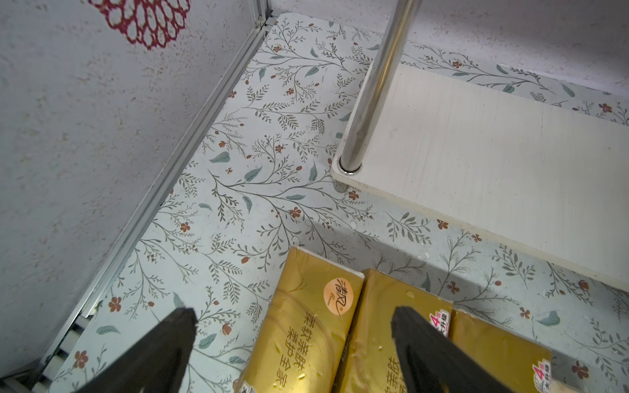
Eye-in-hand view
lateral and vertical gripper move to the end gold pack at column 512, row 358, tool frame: Right: 18.7 cm; down: 11.9 cm.
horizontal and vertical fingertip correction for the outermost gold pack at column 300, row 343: Right: 0.1 cm; down: 11.5 cm.
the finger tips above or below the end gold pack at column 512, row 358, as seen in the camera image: Above.
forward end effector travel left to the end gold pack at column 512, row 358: 5.0 cm.
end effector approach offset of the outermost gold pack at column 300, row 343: 5.9 cm.
